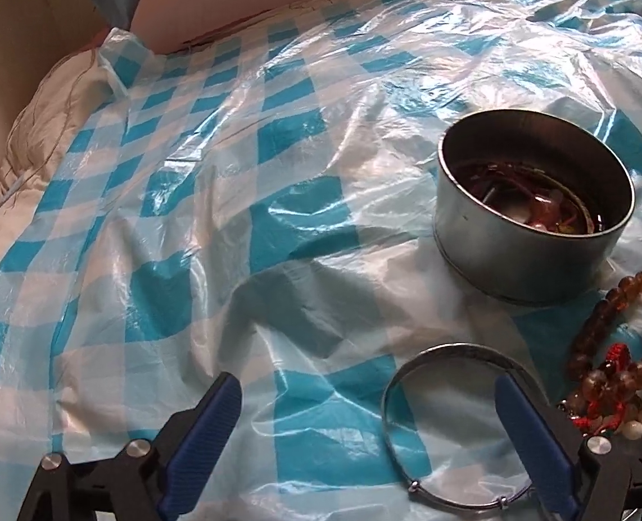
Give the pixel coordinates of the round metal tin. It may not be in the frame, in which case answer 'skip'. [528, 245]
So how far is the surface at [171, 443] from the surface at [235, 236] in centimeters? 13.7
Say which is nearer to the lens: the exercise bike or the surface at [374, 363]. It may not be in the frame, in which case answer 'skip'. skip
